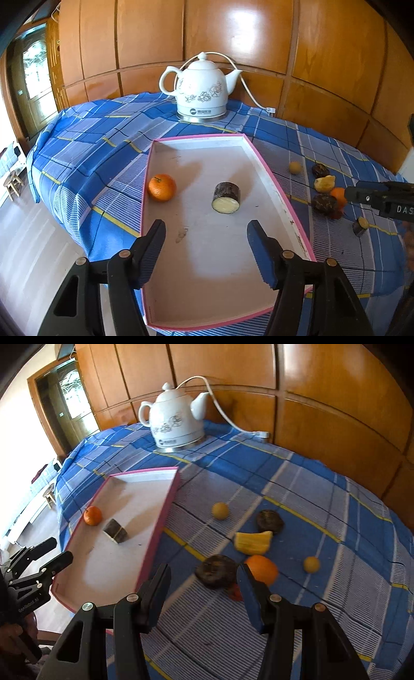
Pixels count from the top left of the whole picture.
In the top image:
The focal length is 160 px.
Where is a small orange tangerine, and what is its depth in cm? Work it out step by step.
Location: (162, 190)
Endpoints: (147, 188), (176, 188)
Size in pixels = 176 - 147 = 29 px
Real size ≈ 4.0 cm
Distance = focal length · real size / size in pixels = 160 · 4.0 / 29 = 22.1 cm
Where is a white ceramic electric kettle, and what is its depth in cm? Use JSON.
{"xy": [202, 88], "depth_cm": 35.6}
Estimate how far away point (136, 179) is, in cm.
26.0
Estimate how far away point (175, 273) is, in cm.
15.6
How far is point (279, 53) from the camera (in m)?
0.359
